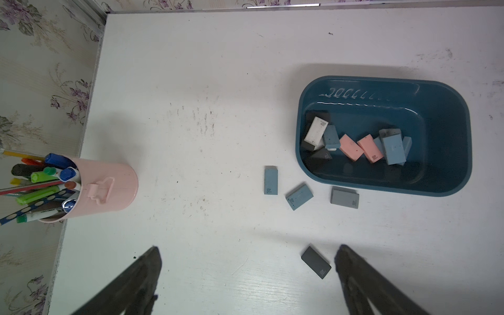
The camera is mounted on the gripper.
Say whether the light blue eraser located at (302, 195) appears up or down from the black eraser located at (310, 256) in the image. -> up
Which sideways move, left or right, gets the gripper away from the light blue eraser located at (302, 195)? -> left
So in this frame, is the black eraser located at (310, 256) off to the right or the left of the gripper? -> right
For reaching the grey eraser located at (342, 198), does the black eraser located at (310, 256) go up or down in the picture? -> up
Which way along the left-right axis of the frame is the grey eraser located at (342, 198) from the hand? -> right
